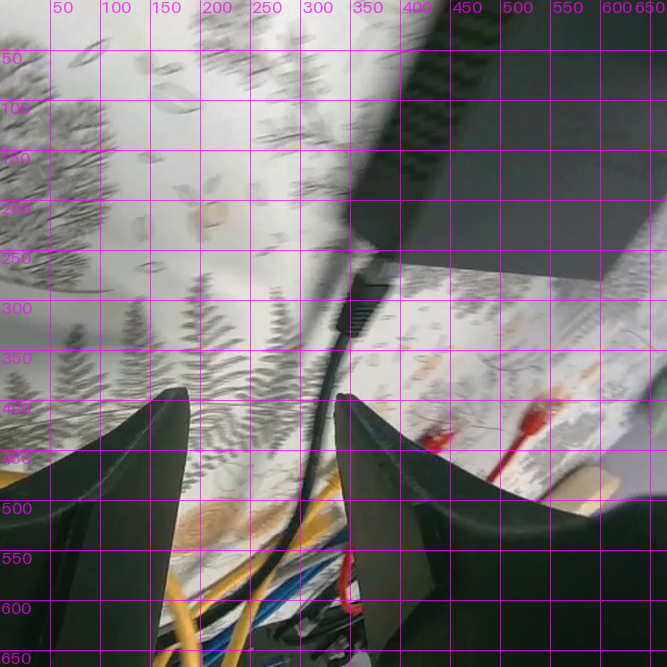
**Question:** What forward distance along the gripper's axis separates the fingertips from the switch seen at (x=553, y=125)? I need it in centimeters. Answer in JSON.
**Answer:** {"value_cm": 6.7}

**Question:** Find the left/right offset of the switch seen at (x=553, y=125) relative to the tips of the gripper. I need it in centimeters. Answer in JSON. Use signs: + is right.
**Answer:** {"right_cm": 8.5}

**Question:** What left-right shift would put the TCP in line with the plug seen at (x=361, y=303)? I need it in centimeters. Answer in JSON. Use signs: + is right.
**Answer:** {"right_cm": 3.3}

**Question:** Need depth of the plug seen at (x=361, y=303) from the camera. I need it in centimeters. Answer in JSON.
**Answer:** {"value_cm": 17.5}

